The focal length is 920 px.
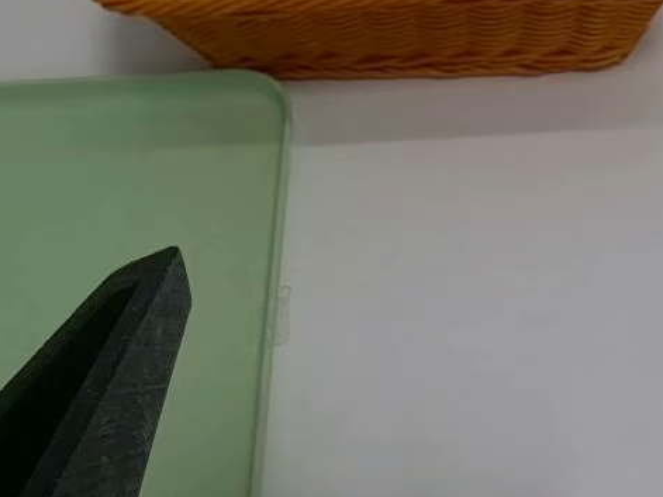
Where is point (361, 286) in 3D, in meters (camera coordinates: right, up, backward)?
(0.014, -0.018, -0.419)

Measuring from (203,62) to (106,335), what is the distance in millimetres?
436

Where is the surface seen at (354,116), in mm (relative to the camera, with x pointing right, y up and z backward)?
(13, 68, -482)

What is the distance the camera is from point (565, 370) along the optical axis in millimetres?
378

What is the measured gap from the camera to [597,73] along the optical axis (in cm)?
47.4

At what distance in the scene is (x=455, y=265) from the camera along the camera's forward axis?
41.8 centimetres

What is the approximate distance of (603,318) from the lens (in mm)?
390

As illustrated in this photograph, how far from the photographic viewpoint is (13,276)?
45.1 cm

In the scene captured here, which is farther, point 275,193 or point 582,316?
point 275,193

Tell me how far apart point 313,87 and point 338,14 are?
0.072m

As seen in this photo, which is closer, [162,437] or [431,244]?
[162,437]

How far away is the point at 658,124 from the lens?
0.448 m

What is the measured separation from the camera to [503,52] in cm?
46.2

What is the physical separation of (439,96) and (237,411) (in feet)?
0.653

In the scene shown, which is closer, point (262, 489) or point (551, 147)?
point (262, 489)

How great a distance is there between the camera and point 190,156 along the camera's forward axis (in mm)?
477

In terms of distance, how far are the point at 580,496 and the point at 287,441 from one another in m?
0.122

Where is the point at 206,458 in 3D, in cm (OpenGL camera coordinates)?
(-5.0, -8.7, -38.0)

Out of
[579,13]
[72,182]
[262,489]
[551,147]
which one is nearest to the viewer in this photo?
[262,489]

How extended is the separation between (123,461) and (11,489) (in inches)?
0.54

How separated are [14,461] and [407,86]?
1.381 ft

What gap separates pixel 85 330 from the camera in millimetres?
101

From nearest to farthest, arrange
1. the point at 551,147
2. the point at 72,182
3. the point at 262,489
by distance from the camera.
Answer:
the point at 262,489 < the point at 551,147 < the point at 72,182
